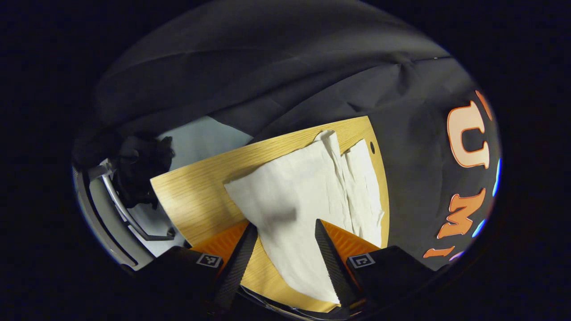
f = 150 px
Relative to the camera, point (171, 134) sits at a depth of 676 mm.
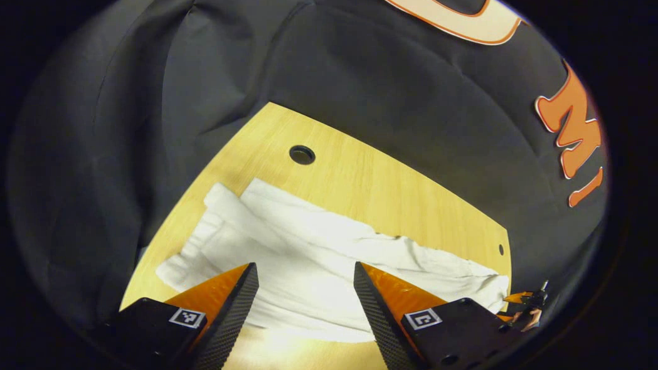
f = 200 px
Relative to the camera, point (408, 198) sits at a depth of 447 mm.
